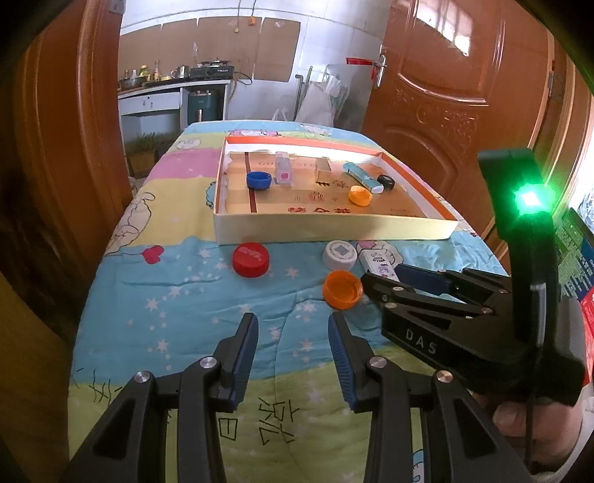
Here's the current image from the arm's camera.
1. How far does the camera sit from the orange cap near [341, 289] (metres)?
0.173 meters
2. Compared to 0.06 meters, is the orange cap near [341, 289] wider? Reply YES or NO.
NO
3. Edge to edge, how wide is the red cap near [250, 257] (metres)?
0.029 meters
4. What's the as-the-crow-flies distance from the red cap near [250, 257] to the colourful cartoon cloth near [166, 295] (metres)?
0.073 meters
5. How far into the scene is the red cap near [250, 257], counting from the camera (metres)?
0.176 meters
